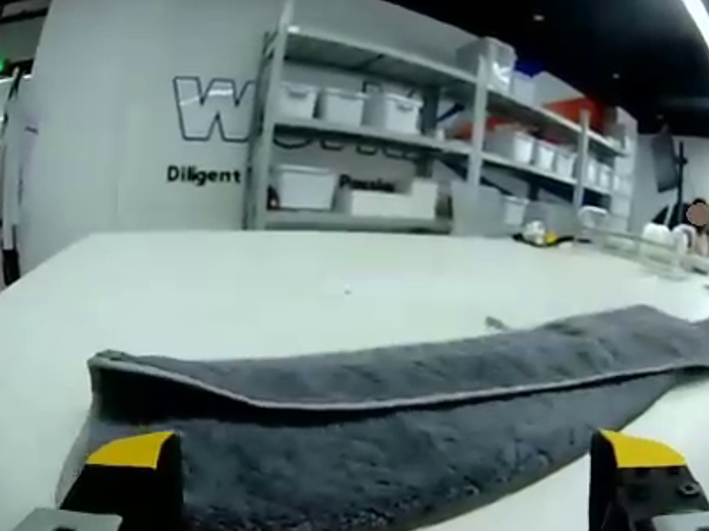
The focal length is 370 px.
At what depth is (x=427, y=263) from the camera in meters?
0.725

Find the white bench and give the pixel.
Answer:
(339, 276)

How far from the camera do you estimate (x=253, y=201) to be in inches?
94.92

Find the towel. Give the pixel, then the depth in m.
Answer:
(394,410), 0.204 m

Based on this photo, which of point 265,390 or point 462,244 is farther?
point 462,244

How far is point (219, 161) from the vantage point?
2443 millimetres

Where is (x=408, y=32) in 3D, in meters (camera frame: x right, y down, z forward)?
(0.428, -2.027, 2.781)

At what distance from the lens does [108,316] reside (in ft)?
1.044

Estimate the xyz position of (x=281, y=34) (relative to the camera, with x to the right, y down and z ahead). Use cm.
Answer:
(-43.9, -131.2, 181.6)

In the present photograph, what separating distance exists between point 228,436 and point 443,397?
127 mm

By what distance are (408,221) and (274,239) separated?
1833mm

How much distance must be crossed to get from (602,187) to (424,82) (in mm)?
2518

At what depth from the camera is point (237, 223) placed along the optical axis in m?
2.605

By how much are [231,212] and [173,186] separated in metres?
0.472

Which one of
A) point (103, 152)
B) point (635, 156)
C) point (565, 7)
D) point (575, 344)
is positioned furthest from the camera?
point (635, 156)

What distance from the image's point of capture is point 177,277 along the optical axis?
18.98 inches

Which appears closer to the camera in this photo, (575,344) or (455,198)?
(575,344)

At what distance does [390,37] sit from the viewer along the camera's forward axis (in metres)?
2.727

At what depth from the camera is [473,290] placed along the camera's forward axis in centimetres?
54.2
